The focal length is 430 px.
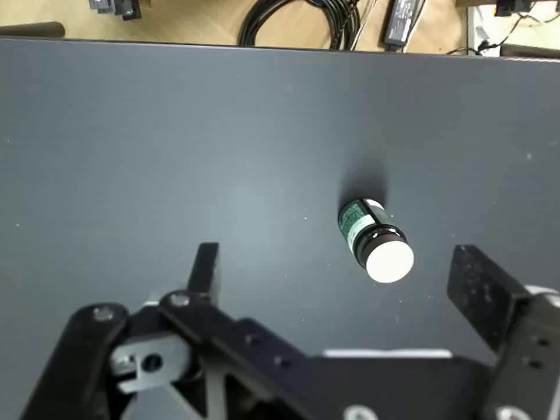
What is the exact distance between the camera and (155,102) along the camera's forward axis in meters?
0.497

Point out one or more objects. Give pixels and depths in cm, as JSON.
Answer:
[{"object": "bottle", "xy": [369, 230], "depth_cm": 51.5}]

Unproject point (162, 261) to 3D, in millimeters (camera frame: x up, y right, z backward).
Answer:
(-72, -165, -591)

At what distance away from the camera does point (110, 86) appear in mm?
483

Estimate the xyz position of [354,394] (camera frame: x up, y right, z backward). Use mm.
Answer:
(-33, 13, -78)

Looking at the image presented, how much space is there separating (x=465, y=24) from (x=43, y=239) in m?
1.413

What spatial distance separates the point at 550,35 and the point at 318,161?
1.292 m

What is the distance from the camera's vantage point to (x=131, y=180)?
534mm

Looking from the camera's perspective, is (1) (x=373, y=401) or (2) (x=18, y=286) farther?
(2) (x=18, y=286)

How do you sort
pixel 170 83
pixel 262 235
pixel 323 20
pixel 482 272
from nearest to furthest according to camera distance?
pixel 482 272 < pixel 170 83 < pixel 262 235 < pixel 323 20

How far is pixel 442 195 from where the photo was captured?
1.971ft

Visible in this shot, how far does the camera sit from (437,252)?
642mm

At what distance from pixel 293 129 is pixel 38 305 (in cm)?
43.9

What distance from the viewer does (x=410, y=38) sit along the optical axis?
1.419 m

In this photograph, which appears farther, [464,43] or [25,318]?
[464,43]

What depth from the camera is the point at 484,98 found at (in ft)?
1.804

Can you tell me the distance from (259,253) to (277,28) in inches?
38.78

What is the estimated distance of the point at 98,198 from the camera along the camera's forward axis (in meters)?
0.538
